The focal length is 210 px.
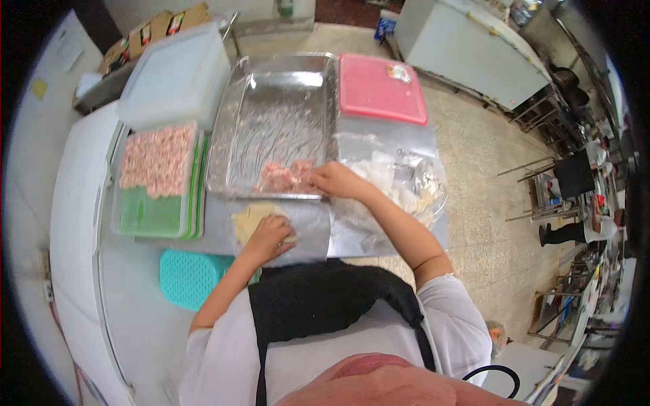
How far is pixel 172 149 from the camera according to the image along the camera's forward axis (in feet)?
1.343

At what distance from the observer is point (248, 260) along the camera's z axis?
40.2cm

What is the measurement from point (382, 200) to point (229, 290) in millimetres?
353

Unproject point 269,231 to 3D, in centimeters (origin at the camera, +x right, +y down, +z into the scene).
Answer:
(-11.7, 5.6, 43.6)

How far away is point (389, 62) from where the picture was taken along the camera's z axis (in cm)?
66.4

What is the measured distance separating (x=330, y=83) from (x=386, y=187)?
0.360 m

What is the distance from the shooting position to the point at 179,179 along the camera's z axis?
15.35 inches

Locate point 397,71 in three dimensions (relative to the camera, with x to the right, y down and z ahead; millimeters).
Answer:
(280, -511, 641)

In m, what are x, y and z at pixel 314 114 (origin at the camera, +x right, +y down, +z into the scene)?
(-0.029, -0.272, 0.581)

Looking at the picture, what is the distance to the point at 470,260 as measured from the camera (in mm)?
1420

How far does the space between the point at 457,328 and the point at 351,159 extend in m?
0.442

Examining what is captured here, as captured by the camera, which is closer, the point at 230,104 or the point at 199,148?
the point at 199,148

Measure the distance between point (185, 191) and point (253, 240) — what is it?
20.1 cm

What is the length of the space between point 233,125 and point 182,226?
1.078 feet

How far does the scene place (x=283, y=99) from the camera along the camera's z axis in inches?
22.91

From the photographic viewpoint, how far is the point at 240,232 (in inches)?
19.54

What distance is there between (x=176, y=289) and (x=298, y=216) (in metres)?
0.658

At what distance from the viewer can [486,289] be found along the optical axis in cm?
139.8

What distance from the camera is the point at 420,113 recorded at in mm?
610
